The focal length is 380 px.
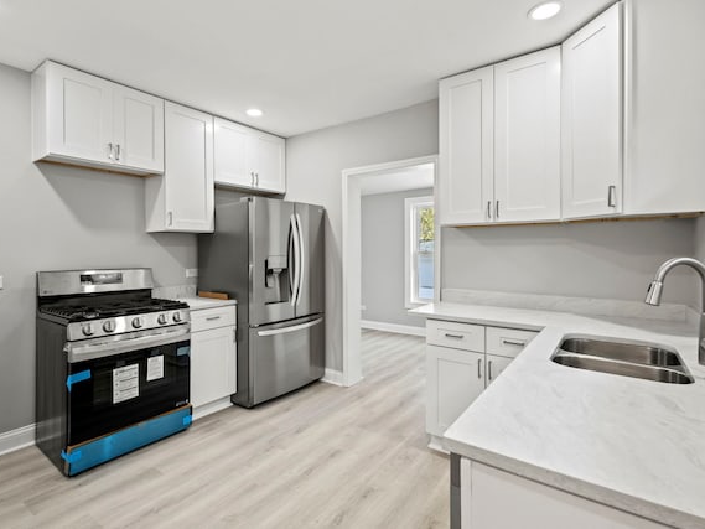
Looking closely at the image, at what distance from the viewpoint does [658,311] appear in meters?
2.32

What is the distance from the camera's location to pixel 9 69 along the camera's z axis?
2.53m

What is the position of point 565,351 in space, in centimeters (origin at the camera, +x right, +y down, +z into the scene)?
(99, 40, 181)

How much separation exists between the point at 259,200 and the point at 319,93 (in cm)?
100

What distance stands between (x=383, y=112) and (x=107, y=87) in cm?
224

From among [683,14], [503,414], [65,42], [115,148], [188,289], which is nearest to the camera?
[503,414]

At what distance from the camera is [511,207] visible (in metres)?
2.60

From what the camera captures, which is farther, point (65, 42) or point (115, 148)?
point (115, 148)

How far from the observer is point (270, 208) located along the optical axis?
3314mm

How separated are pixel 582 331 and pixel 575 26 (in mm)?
1760

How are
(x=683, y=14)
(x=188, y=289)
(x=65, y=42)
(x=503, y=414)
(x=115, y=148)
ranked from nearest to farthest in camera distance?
(x=503, y=414)
(x=683, y=14)
(x=65, y=42)
(x=115, y=148)
(x=188, y=289)

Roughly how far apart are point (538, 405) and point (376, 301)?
5.54m

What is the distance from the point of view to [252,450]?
2.56 m

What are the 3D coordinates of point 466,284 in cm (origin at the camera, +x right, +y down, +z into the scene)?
(90, 16, 305)

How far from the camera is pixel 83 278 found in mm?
2819

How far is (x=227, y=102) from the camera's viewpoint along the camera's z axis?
3.23 m

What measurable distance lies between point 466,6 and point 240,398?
3.25m

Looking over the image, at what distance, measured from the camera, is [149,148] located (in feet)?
9.82

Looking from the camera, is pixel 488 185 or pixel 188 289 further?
pixel 188 289

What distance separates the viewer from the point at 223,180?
3589 millimetres

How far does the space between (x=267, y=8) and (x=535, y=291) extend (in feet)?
8.14

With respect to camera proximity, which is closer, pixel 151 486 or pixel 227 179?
pixel 151 486

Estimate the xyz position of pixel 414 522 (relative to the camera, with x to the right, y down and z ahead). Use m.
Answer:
(0.30, 1.28, 1.90)
